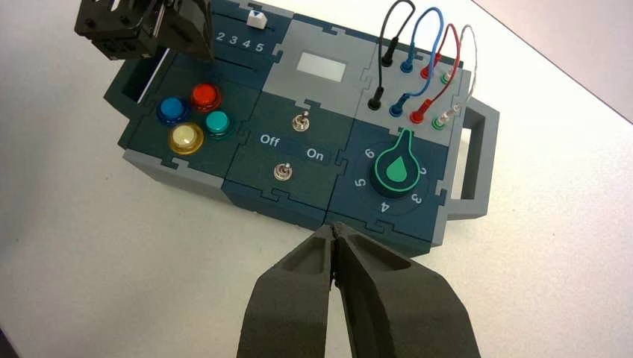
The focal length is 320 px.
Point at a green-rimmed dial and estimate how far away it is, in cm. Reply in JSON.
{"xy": [394, 175], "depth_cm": 28.2}
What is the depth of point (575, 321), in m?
0.35
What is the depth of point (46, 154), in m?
0.38
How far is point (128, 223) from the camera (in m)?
0.36
